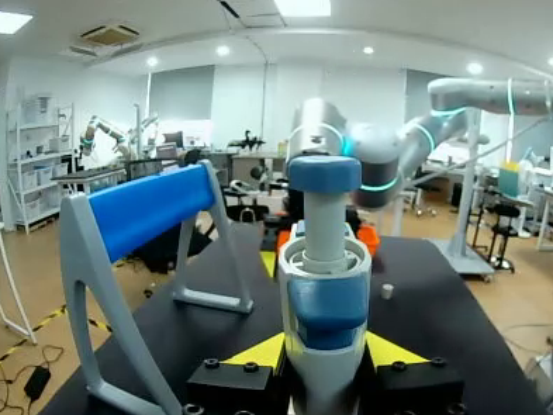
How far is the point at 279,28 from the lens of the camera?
11.773ft

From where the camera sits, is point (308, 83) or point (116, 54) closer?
point (116, 54)

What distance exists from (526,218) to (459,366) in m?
4.85

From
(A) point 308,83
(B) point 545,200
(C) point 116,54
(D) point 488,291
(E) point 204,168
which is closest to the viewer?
(E) point 204,168

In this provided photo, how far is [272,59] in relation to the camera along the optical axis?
5.17 metres

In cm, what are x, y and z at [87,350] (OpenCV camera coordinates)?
(-23.8, 16.6, 28.0)

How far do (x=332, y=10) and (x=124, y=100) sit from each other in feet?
14.86

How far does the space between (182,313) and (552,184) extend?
212.41 inches

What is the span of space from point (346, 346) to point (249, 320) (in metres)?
0.46

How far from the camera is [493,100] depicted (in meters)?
0.58

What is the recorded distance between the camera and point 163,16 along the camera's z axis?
118.33 inches

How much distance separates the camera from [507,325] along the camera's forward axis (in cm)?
143.0

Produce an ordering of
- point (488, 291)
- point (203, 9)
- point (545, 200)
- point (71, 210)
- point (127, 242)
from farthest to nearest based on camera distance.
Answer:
point (545, 200) → point (203, 9) → point (488, 291) → point (127, 242) → point (71, 210)

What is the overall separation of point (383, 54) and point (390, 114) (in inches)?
48.97

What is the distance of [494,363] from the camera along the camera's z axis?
33.3 cm

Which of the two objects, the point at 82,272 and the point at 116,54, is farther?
the point at 116,54

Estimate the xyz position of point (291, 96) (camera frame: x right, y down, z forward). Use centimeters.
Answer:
(24.2, -207.2, 530.3)

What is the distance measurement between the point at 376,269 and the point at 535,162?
5759 mm

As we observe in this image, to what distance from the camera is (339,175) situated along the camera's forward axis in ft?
0.29

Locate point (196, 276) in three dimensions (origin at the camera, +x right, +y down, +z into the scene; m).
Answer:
(-0.190, 0.158, 0.670)

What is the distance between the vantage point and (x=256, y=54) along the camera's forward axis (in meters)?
4.76

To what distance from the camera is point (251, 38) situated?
3.94m

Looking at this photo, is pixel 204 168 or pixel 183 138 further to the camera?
pixel 183 138
